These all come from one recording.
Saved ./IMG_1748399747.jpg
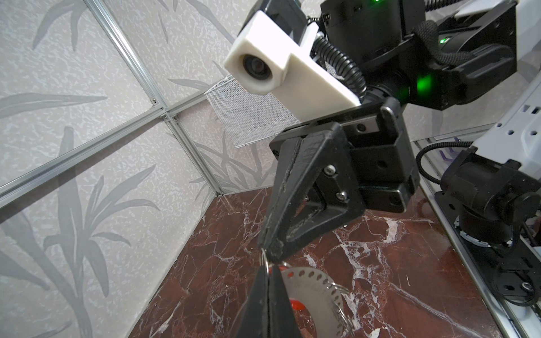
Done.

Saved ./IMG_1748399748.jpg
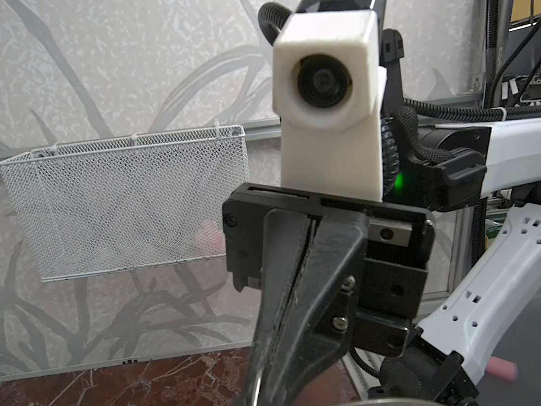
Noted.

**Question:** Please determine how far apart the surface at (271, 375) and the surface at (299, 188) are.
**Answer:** 95 mm.

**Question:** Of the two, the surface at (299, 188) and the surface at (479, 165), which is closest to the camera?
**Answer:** The surface at (299, 188).

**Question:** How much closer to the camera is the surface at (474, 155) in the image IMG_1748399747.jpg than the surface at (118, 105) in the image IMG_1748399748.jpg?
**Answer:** 269 mm.

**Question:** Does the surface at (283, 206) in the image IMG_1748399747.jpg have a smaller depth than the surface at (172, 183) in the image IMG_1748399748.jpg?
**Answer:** Yes.

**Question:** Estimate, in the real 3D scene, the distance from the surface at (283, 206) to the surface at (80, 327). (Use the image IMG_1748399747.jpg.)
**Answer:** 620 mm.

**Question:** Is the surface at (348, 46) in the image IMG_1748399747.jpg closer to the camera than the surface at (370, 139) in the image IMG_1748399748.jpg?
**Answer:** No.

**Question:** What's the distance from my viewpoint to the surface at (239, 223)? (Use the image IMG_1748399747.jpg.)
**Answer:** 625 mm.

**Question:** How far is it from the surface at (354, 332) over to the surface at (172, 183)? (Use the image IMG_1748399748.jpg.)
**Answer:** 462 mm.

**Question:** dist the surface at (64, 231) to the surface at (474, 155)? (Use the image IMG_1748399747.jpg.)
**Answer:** 802 mm.

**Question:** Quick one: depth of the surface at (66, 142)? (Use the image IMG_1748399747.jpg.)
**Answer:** 464 mm.

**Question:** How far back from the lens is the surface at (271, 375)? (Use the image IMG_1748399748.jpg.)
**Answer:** 102 mm.

